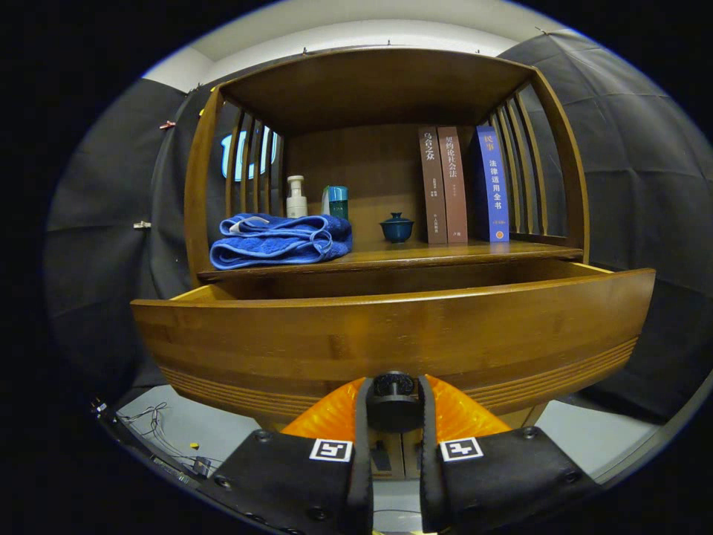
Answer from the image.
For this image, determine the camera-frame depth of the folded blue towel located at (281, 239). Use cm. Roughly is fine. 29 cm
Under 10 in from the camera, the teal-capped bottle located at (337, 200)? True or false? false
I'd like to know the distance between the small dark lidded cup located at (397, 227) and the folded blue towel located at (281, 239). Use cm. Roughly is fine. 26 cm
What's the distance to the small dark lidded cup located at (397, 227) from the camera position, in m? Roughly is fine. 0.47 m
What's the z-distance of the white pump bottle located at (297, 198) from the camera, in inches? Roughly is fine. 19 in
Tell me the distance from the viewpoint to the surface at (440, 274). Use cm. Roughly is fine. 29 cm
